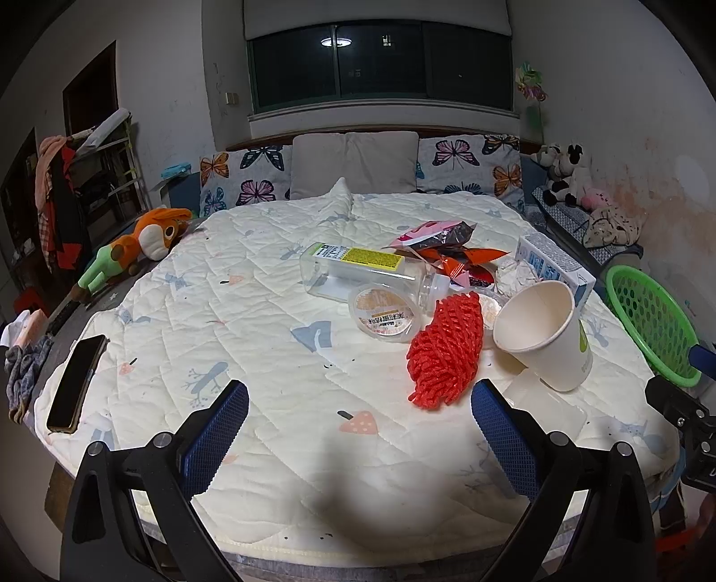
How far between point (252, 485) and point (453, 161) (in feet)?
4.24

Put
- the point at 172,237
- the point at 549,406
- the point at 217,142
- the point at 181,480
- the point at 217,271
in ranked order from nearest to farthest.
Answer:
1. the point at 181,480
2. the point at 549,406
3. the point at 217,271
4. the point at 172,237
5. the point at 217,142

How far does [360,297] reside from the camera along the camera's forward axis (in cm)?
24.4

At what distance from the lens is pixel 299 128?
169.7 centimetres

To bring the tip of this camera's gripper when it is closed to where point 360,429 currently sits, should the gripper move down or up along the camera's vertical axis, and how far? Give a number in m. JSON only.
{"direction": "down", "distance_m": 0.060}

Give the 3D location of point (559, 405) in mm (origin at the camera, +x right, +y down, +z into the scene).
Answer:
(178, 89, 183)

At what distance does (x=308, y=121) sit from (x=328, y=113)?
154mm

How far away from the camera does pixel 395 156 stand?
1083mm

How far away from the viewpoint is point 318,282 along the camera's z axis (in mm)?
334

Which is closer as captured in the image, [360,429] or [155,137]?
[360,429]

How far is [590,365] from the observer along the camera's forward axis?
167mm

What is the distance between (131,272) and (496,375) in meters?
0.65

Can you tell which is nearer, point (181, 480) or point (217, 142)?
point (181, 480)

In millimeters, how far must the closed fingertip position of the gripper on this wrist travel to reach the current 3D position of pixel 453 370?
86

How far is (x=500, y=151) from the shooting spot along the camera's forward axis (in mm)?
1022

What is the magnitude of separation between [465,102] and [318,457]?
7.500 feet

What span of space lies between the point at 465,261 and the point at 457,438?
198mm

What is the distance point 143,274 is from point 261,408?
436 mm

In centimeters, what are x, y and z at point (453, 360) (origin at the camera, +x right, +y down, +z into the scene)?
(6.7, 3.9, 18.1)

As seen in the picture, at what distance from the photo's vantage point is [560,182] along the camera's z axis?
1.02 meters

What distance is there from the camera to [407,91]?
5.160ft

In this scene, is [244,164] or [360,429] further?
[244,164]

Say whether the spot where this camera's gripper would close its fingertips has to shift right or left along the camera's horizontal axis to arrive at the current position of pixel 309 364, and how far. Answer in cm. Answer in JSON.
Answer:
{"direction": "left", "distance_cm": 4.4}

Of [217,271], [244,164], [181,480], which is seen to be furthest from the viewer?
[244,164]

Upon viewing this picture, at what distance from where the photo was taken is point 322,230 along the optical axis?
44.8 cm

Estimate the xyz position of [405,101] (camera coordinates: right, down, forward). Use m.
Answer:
(0.344, -1.443, 1.549)

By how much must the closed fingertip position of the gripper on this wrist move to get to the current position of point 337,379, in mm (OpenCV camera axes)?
(-17, 30, 104)
